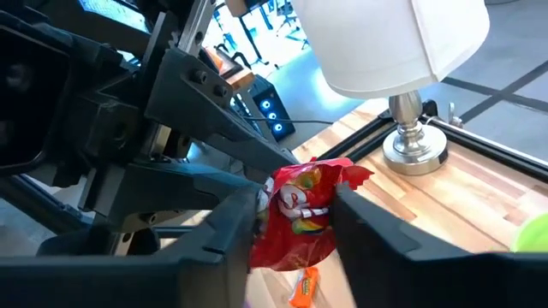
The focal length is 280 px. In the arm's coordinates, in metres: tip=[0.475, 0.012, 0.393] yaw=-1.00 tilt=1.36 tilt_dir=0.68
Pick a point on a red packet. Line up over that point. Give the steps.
Red packet: at (298, 205)
Going straight down, the gripper lands at: (299, 200)
Error right in the picture ≈ 0.002 m
Error up in the picture ≈ -0.008 m
Picture right, in the arm's axes = (cos(yaw), sin(yaw)) = (cos(-1.00), sin(-1.00)) = (0.540, -0.841)
Picture up, in the arm's axes = (-sin(yaw), cos(yaw)) = (0.841, 0.540)
Move = error right × picture right + error up × picture up = 0.002 × (0.540, -0.841) + (-0.008) × (0.841, 0.540) = (-0.006, -0.006) m
New position = tip + move = (0.475, 0.012) + (-0.006, -0.006) = (0.469, 0.006) m
Length of the move = √((-0.006)² + (-0.006)²) = 0.008 m
Already lined up (within 0.02 m)? 0.008 < 0.02, so yes
